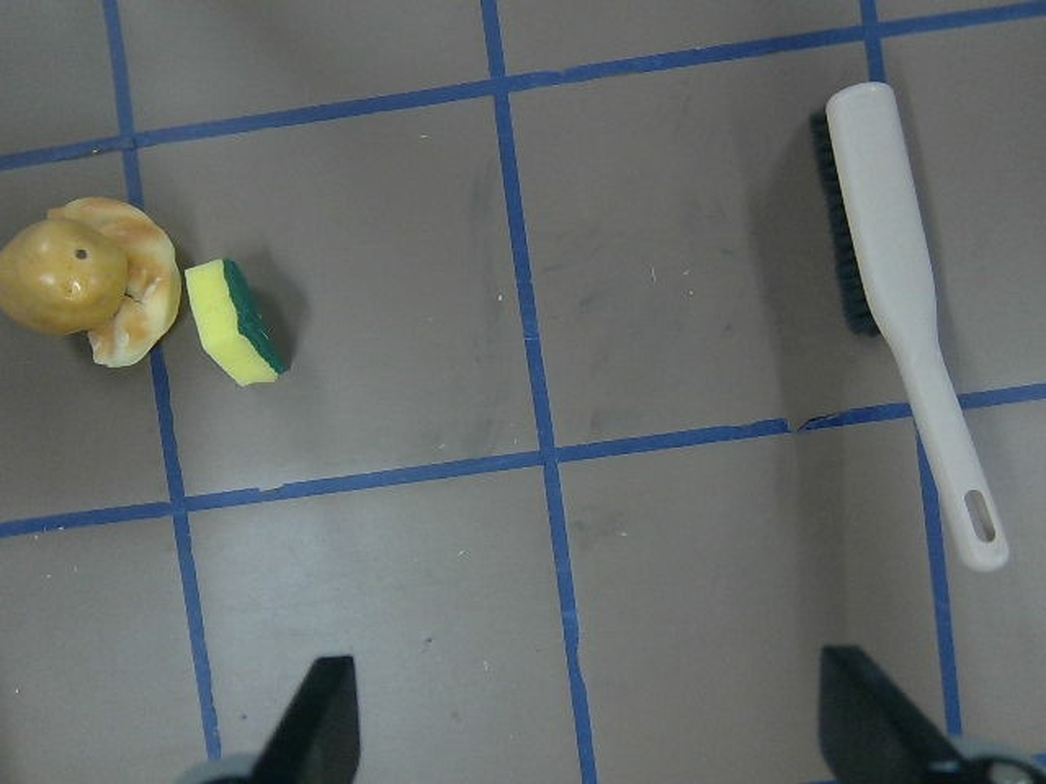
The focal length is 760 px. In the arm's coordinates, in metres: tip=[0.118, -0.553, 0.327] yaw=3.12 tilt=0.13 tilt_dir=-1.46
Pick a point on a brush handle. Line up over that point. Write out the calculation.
Brush handle: pixel (971, 515)
Going straight down, the gripper lands at: (560, 499)
Offset right in the image: about 0.219 m
Offset up in the image: about -0.006 m
Image right, in the arm's axes = (cos(yaw), sin(yaw)) = (cos(3.12), sin(3.12)) = (-1.000, 0.022)
Image up, in the arm's axes = (-sin(yaw), cos(yaw)) = (-0.022, -1.000)
Move = offset right * image right + offset up * image up = 0.219 * (-1.000, 0.022) + (-0.006) * (-0.022, -1.000) = (-0.219, 0.011) m
Goal = tip + move = (0.118, -0.553) + (-0.219, 0.011) = (-0.101, -0.542) m
Length of the move = sqrt((-0.219)^2 + 0.011^2) = 0.219 m
Already lined up (within 0.02 m)? 0.219 >= 0.02, so no
